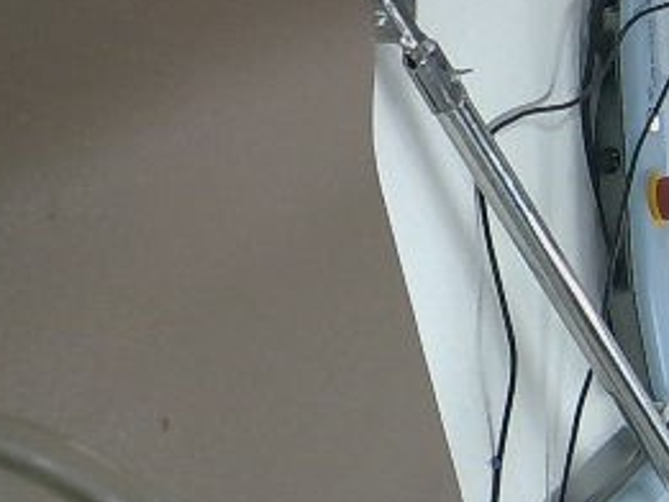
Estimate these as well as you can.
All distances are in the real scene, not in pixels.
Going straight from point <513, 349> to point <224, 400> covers 36.1 cm.
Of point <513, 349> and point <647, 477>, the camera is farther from point <647, 477>.
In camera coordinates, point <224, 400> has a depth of 29.5 cm.
